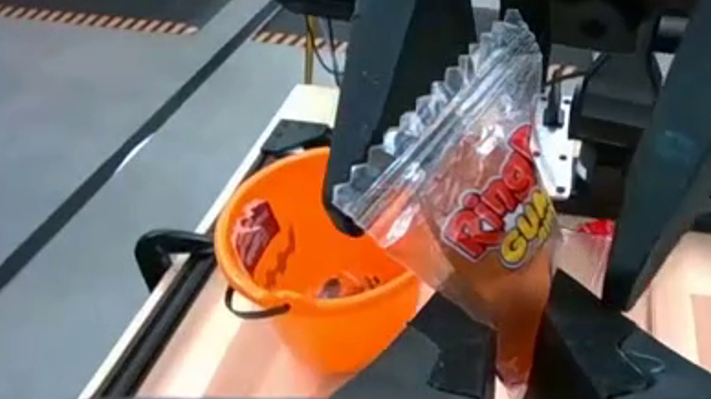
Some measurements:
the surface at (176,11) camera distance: 119.4 inches
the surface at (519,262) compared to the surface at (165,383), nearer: the surface at (519,262)
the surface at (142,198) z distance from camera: 79.6 inches
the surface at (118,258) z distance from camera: 72.0 inches
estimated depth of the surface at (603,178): 22.3 inches
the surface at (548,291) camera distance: 3.3 inches
